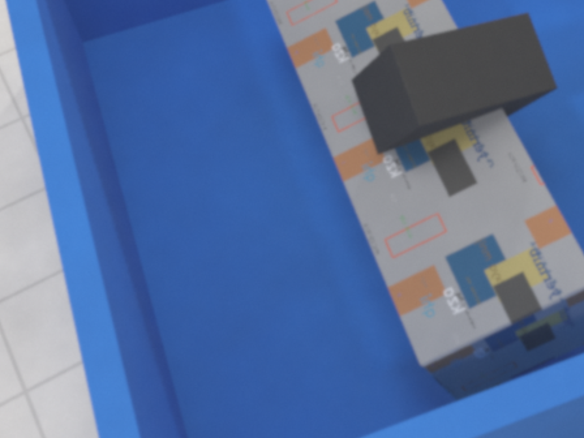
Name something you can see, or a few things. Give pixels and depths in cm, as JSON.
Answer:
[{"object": "block", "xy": [451, 80], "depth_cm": 34.0}, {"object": "box", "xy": [439, 192], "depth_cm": 35.4}]

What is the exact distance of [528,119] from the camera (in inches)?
17.63

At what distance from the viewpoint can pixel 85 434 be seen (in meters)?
0.399

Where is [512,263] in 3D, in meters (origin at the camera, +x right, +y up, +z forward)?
(0.078, -0.016, 0.333)

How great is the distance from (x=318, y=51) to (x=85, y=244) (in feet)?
0.479

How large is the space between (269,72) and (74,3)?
10.2cm

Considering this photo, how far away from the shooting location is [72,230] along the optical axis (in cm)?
30.6

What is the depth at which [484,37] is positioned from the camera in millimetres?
348

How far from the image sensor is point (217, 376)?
402mm

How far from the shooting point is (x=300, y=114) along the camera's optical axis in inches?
18.20

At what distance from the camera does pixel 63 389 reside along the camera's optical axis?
409mm

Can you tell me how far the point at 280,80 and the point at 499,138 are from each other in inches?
6.00

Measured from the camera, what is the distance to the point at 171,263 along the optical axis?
0.429 m

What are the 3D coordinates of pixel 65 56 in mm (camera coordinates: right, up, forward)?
(-94, 67, 396)
